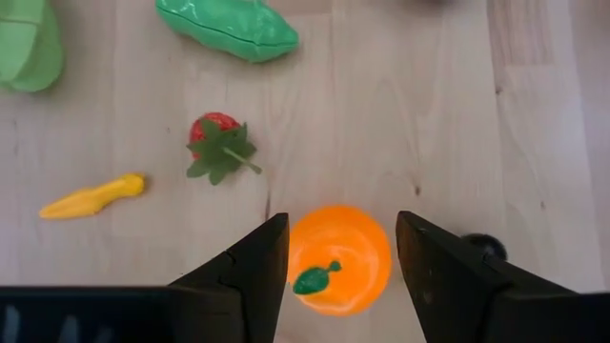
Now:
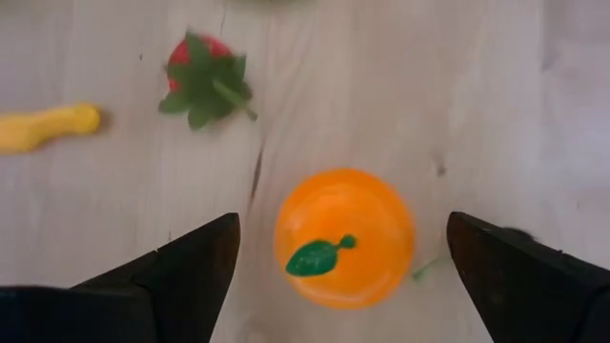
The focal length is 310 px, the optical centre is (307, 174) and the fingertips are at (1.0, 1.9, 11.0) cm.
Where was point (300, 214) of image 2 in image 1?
[300, 246]
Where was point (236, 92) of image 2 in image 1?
[242, 153]
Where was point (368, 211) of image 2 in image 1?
[349, 241]
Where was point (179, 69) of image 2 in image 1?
[198, 144]
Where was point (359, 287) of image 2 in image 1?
[347, 299]
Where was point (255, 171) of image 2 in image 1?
[266, 209]
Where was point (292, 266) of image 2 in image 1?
[297, 287]
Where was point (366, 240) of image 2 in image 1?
[348, 263]
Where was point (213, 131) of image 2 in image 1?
[229, 182]
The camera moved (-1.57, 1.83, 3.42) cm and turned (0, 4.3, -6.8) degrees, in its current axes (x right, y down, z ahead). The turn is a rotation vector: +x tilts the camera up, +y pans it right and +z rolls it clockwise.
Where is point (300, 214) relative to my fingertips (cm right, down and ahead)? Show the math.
Match in image 1: (300, 246)
Lens distortion: small
With the camera's turn undone = (300, 246) rotated by (0, -4.3, 6.8) degrees = (268, 244)
Parallax in x = 268 − 300 = -32 px
Pixels from centre = 268 − 307 = -39 px
Depth = (focal length × move right − pixels from centre × move ahead) / parallax = (310 × (-1.57) − (-39) × 3.42) / (-32) = (-486.7 − (-133.38)) / (-32) = -353.32 / (-32) = 11.0 cm
Right of the camera = (x − centre x) × depth / focal length = (300 − 307) × 11.0 / 310 = -0.2 cm
Down from the camera = (y − centre y) × depth / focal length = (214 − 174) × 11.0 / 310 = 1.4 cm
From the fingertips = (right, down, depth) − fingertips = (-0.2, 1.4, 11.0) − (1.0, 1.9, 11.0) = (-1.2, -0.5, 0.0) cm
Between the fingers? yes
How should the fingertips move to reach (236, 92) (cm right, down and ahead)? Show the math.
Match in image 1: (242, 153)
Lens distortion: small
With the camera's turn undone = (242, 153) rotated by (0, -4.3, 6.8) degrees = (220, 144)
Parallax in y = 144 − 92 = 52 px
Pixels from centre = 144 − 174 = -30 px
Depth = (focal length × move down − pixels from centre × move ahead) / parallax = (310 × 1.83 − (-30) × 3.42) / 52 = (567.3 − (-102.6)) / 52 = 669.9 / 52 = 12.9 cm
Right of the camera = (x − centre x) × depth / focal length = (236 − 307) × 12.9 / 310 = -3.0 cm
Down from the camera = (y − centre y) × depth / focal length = (92 − 174) × 12.9 / 310 = -3.4 cm
From the fingertips = (right, down, depth) − fingertips = (-3.0, -3.4, 12.9) − (1.0, 1.9, 11.0) = (-4.0, -5.3, 1.9) cm
Between the fingers? no
